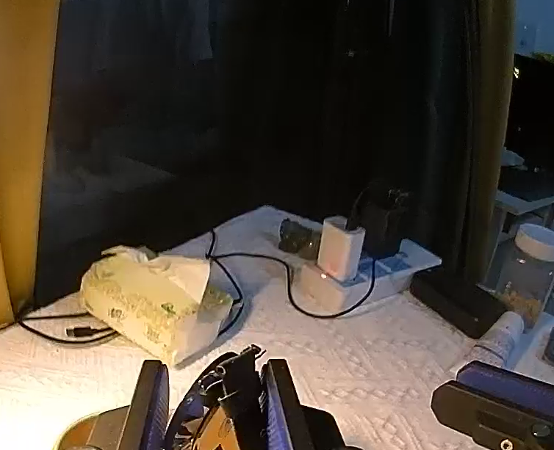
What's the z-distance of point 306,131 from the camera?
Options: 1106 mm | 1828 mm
1106 mm
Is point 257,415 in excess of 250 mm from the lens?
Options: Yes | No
No
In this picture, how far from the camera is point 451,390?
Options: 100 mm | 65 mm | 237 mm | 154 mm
154 mm
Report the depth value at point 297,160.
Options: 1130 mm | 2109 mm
1130 mm
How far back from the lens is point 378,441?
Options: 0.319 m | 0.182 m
0.319 m
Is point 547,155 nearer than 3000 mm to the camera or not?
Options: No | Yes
Yes
